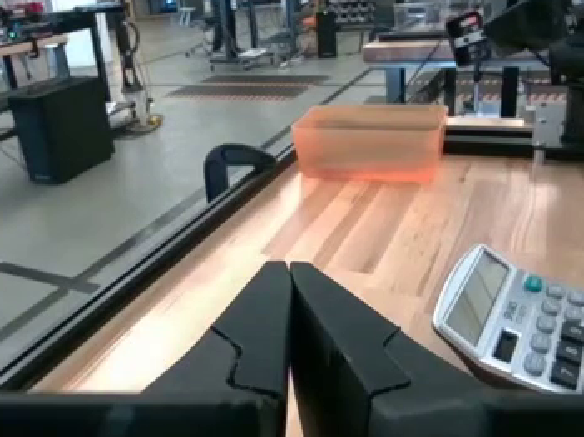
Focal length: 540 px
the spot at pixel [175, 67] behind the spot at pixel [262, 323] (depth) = 5.74 m.
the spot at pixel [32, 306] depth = 2.06 m.
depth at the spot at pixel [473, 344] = 0.35 m.
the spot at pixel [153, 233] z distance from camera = 2.59 m.
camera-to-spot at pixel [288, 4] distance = 5.49 m.
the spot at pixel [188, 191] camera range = 3.03 m.
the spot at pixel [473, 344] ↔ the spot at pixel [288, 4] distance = 5.63 m.
